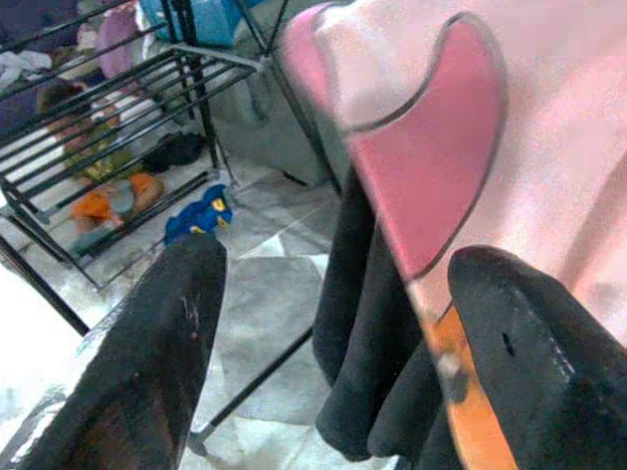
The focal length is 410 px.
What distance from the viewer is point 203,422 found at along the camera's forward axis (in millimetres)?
808

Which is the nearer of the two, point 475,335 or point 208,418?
point 475,335

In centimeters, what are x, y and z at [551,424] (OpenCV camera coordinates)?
(3.7, 3.0, 6.3)

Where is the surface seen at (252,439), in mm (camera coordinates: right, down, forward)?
(-117, 391, 776)

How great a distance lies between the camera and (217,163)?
4.001 feet

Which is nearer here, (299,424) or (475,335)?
(475,335)

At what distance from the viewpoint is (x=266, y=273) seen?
1.01 metres

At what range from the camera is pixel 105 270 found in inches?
44.80

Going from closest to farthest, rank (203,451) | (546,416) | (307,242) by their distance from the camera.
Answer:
(546,416) < (203,451) < (307,242)

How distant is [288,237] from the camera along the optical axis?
1.06 metres

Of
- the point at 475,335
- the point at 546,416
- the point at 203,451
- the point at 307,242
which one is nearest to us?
the point at 546,416

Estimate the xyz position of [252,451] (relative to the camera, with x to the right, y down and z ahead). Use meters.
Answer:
(-0.115, 0.407, 0.763)

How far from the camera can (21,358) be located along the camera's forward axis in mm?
988

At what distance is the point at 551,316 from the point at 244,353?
2.882 ft

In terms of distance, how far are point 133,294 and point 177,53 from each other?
3.215 feet

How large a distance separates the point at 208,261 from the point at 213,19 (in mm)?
950

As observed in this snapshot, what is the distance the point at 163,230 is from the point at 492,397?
1.21m

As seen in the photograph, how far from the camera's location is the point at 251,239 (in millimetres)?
1090

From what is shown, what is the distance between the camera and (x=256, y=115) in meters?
1.02

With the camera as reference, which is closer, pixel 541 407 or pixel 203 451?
pixel 541 407

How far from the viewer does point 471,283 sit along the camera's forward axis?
89 millimetres

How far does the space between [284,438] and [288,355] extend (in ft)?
0.53

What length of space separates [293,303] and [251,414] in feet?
0.82
